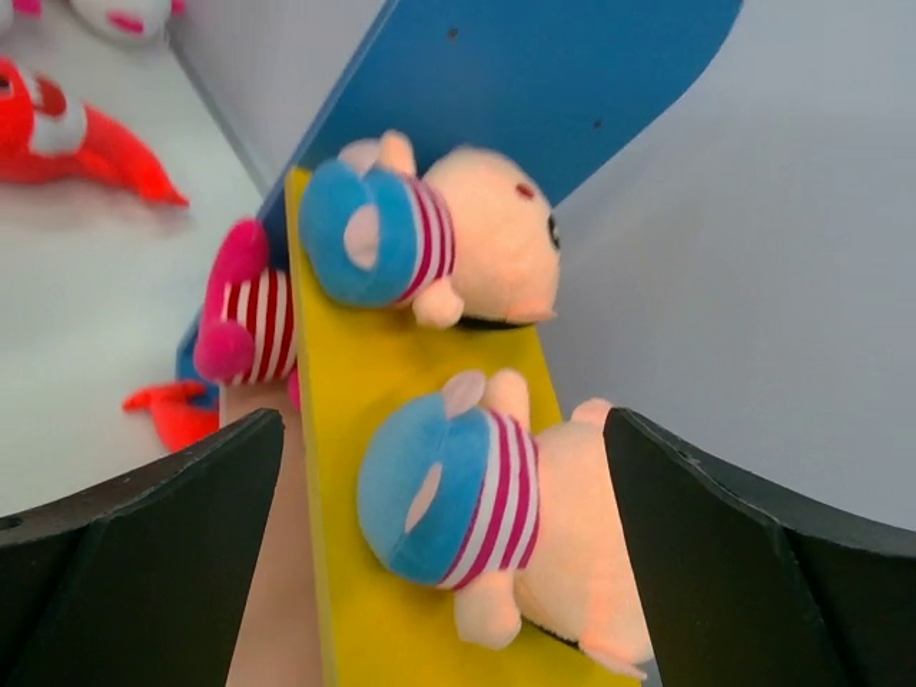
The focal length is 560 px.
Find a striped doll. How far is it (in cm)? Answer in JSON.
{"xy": [246, 332], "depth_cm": 36.4}
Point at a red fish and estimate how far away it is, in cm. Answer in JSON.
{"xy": [55, 136], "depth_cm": 48.8}
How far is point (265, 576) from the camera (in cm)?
35.7
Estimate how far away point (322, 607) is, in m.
0.247
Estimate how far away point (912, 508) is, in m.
0.421
